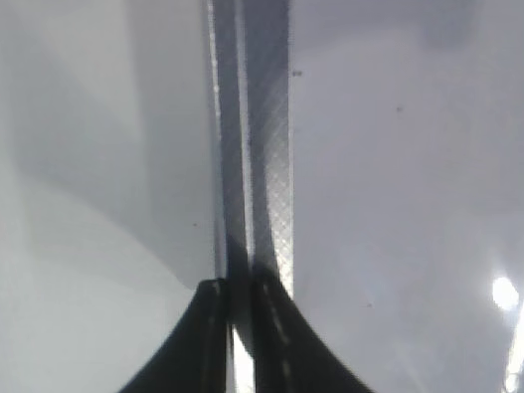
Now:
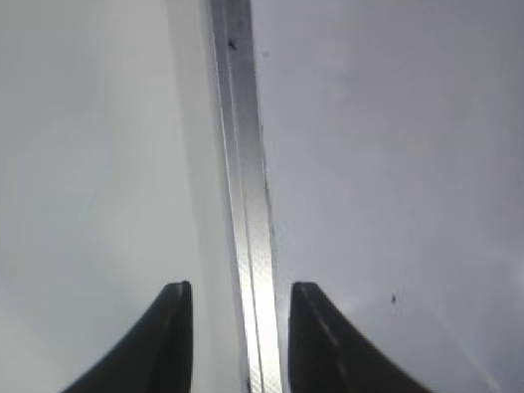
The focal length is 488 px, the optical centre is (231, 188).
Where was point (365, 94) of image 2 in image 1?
[435, 273]
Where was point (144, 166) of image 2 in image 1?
[95, 360]
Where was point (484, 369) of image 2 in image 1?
out of view
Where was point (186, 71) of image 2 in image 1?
[171, 237]
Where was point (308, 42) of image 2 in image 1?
[365, 204]
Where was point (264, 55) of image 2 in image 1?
[297, 220]
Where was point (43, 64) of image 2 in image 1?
out of view
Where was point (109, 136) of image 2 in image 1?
[41, 323]
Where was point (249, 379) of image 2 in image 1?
out of view
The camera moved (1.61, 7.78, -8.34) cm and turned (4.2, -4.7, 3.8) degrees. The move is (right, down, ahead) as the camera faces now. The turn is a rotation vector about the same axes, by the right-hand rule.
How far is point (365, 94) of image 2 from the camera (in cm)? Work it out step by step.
Match in image 1: (435, 273)
Lens distortion: small
Without the rotation = (435, 273) rotated by (-4.2, 4.7, -3.8) degrees = (494, 299)
Shift in y = 299 - 94 = 205 px
Pixels from centre = 299 - 188 = 111 px
Depth = (focal length · move down - pixels from centre · move ahead) / shift = (488 · 7.78 - 111 · (-8.34)) / 205 = (3796.64 - (-925.74)) / 205 = 4722.38 / 205 = 23.0 cm
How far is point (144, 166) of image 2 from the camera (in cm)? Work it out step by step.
Match in image 1: (95, 360)
Lens distortion: small
Without the rotation = (95, 360) rotated by (-4.2, 4.7, -3.8) degrees = (147, 405)
Shift in y = 405 - 166 = 239 px
Pixels from centre = 405 - 188 = 217 px
Depth = (focal length · move down - pixels from centre · move ahead) / shift = (488 · 7.78 - 217 · (-8.34)) / 239 = (3796.64 - (-1809.78)) / 239 = 5606.42 / 239 = 23.5 cm
